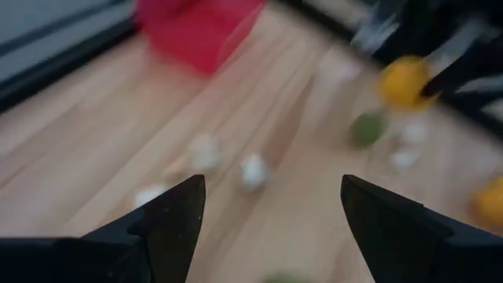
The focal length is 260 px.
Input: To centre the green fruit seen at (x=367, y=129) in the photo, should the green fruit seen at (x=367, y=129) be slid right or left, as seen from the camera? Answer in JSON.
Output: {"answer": "left"}
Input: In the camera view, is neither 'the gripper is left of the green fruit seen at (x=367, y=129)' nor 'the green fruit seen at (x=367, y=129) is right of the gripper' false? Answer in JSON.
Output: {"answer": "yes"}
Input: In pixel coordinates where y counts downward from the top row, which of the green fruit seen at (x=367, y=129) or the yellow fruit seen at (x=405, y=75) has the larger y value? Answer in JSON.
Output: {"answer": "the green fruit"}
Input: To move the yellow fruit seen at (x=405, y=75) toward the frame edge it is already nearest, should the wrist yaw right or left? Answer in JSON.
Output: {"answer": "left"}
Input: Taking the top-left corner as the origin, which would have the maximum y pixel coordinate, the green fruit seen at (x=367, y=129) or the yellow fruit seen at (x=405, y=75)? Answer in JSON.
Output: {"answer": "the green fruit"}
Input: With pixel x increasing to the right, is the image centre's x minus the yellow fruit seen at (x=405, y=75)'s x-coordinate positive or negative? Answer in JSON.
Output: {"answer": "negative"}
